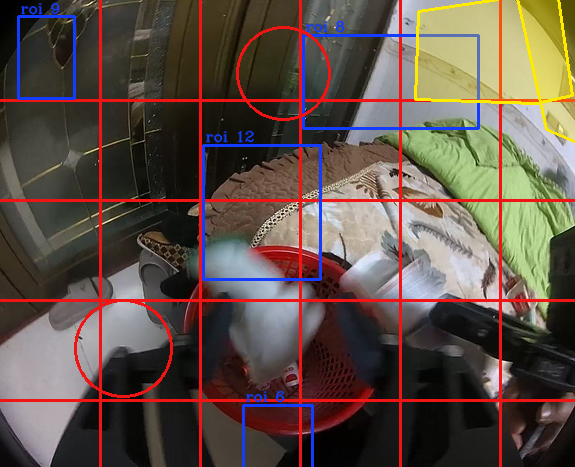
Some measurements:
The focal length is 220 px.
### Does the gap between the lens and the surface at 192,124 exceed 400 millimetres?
yep

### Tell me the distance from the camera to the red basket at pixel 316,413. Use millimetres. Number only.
167

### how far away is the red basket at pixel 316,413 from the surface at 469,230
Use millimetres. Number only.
665

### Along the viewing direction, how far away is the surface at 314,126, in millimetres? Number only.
925

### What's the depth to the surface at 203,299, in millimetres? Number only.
203

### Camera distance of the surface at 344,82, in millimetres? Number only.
833

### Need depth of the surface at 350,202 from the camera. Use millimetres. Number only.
370

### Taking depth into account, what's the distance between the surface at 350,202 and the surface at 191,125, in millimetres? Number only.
477

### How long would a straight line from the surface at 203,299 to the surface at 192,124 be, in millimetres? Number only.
526

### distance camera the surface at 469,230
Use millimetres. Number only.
508

